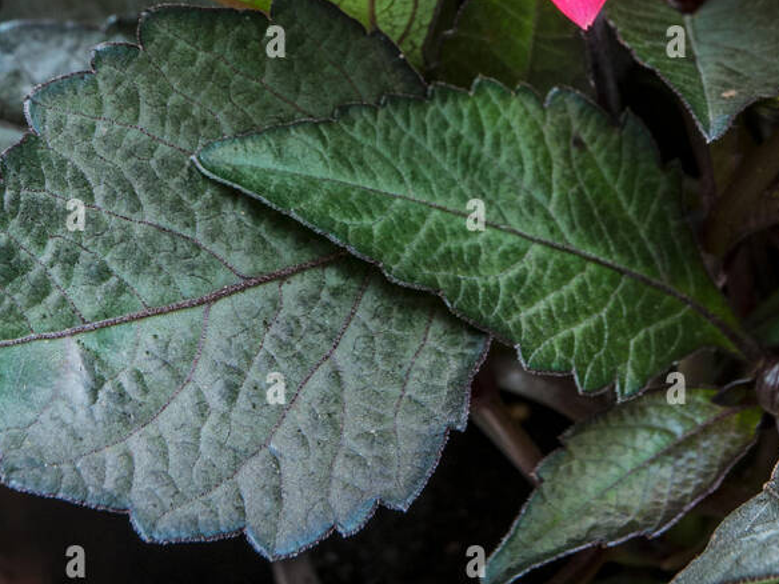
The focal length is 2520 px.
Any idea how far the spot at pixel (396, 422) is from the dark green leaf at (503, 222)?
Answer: approximately 2.5 centimetres
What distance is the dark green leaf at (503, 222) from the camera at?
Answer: approximately 27.6 centimetres
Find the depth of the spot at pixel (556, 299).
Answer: approximately 27.8 centimetres
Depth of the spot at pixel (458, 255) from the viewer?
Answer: approximately 27.2 centimetres
